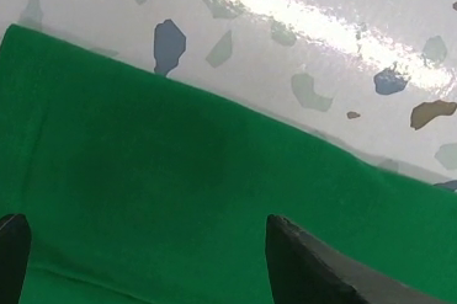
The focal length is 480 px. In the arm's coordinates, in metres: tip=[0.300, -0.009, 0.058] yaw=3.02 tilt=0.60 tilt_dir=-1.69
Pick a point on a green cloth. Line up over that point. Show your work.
Green cloth: pixel (145, 181)
Spot straight below the gripper: (149, 179)
Offset right in the image ≈ -0.001 m
Offset up in the image ≈ -0.001 m
Image right, in the arm's axes = (cos(yaw), sin(yaw)) = (cos(3.02), sin(3.02)) = (-0.993, 0.121)
Image up, in the arm's axes = (-sin(yaw), cos(yaw)) = (-0.121, -0.993)
Move = offset right · image right + offset up · image up = -0.001 · (-0.993, 0.121) + (-0.001) · (-0.121, -0.993) = (0.001, 0.001) m
New position = tip + move = (0.300, -0.009) + (0.001, 0.001) = (0.301, -0.008) m
Length of the move = √(0.001² + 0.001²) = 0.001 m
Already lined up (within 0.02 m)? 0.001 < 0.02, so yes
